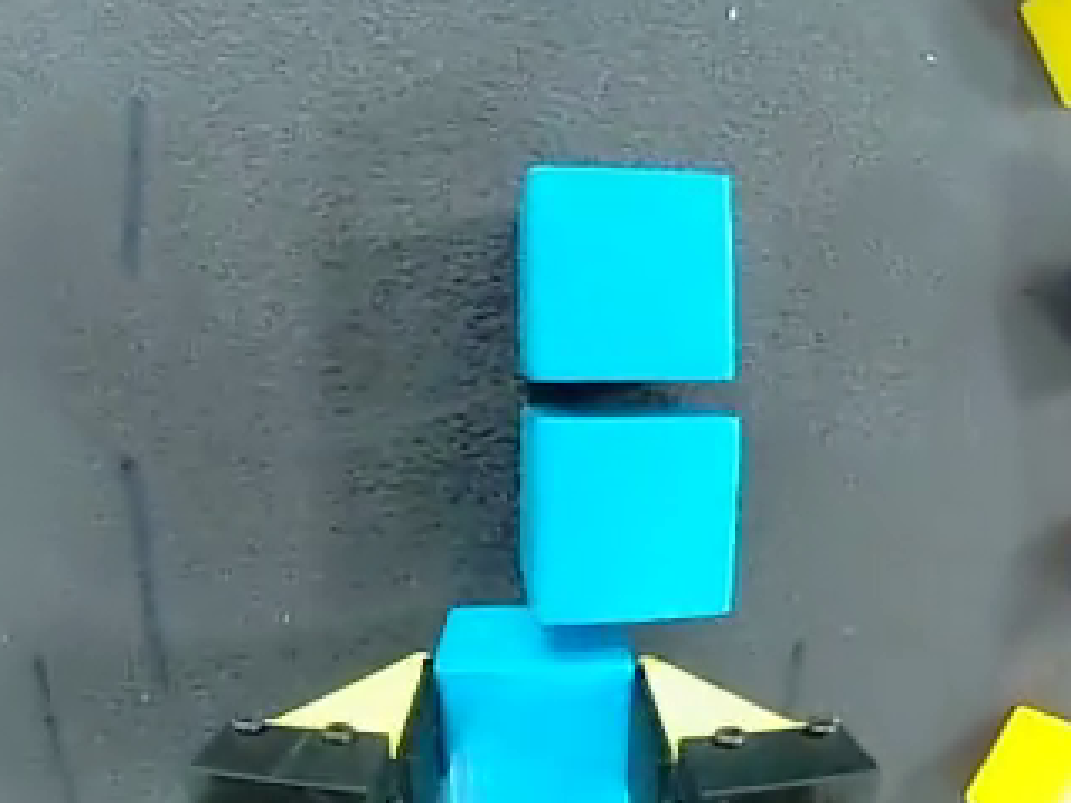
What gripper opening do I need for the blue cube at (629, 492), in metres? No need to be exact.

In reality, the blue cube at (629, 492) is 0.03 m wide.

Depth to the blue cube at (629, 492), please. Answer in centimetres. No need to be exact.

Along the camera's viewing axis, the blue cube at (629, 492) is 10 cm out.

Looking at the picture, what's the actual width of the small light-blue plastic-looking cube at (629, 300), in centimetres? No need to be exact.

In reality, the small light-blue plastic-looking cube at (629, 300) is 3 cm wide.

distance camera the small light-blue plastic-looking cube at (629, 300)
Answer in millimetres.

The camera is separated from the small light-blue plastic-looking cube at (629, 300) by 96 mm.

